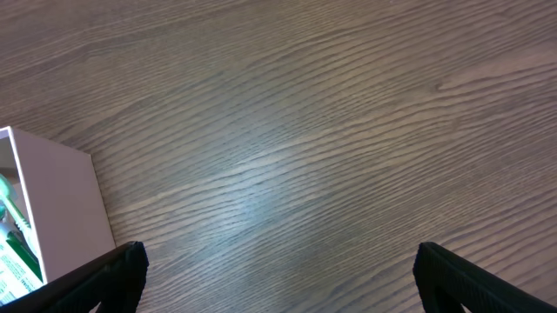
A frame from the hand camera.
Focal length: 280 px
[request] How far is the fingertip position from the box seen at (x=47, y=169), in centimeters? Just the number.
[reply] 25.5
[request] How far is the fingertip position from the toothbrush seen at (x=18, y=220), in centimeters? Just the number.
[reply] 30.4
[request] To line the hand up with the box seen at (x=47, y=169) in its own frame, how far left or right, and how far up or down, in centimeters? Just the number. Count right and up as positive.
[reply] (-20.4, -4.4)
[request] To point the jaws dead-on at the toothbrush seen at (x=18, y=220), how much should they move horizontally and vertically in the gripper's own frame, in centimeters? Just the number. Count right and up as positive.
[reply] (-24.9, -9.8)
